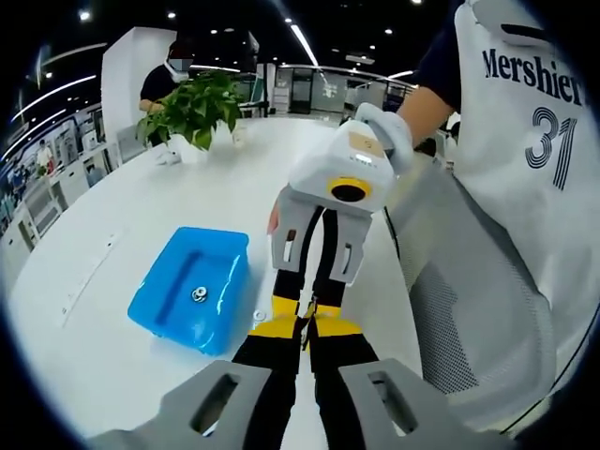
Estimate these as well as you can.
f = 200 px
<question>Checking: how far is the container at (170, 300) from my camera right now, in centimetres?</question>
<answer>21.9 cm</answer>
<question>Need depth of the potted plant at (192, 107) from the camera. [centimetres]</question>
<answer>43.6 cm</answer>
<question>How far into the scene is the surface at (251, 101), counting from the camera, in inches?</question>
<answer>58.1 in</answer>
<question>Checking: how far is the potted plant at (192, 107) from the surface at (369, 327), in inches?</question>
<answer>26.2 in</answer>
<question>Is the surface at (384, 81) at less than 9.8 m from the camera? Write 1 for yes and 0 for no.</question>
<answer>1</answer>
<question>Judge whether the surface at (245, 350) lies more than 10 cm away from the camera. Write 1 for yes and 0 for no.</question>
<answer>0</answer>
